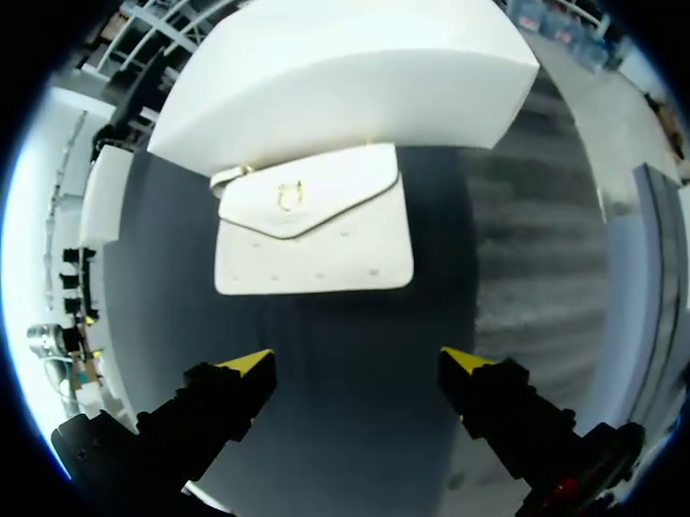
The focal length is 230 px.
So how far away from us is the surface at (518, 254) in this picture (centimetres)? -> 19.9 cm
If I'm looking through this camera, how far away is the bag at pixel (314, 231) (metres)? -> 0.185 m
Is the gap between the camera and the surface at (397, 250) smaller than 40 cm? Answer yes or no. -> yes
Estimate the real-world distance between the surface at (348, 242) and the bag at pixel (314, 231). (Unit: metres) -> 0.031 m
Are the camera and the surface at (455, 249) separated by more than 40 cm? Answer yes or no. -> no
